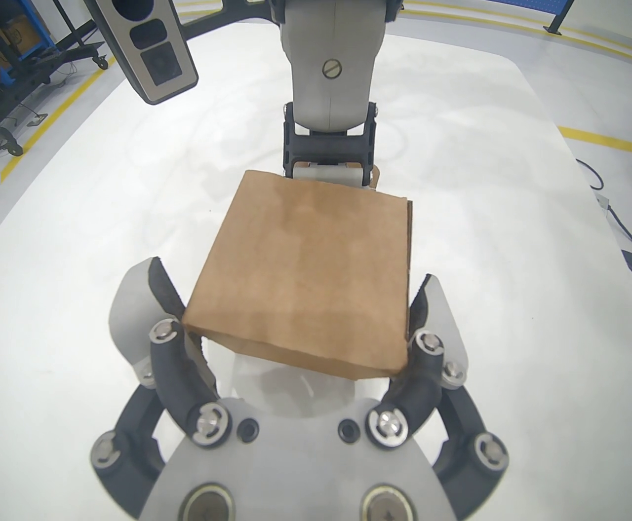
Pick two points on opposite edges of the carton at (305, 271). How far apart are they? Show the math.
Physical span ≈ 8.1 cm
Endpoints: (210, 249), (407, 295)
Span in the image = sqrt((407 - 210)^2 + (295 - 249)^2) = 202 px
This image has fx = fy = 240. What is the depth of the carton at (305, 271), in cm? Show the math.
Depth = focal length * physical span / span in the image = 240 * 8.1 / 202 = 9.6 cm
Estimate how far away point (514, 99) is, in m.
0.302
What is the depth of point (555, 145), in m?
0.259
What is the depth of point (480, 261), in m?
0.188
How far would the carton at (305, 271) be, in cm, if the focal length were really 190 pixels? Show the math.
Depth = focal length * physical span / span in the image = 190 * 8.1 / 202 = 7.6 cm
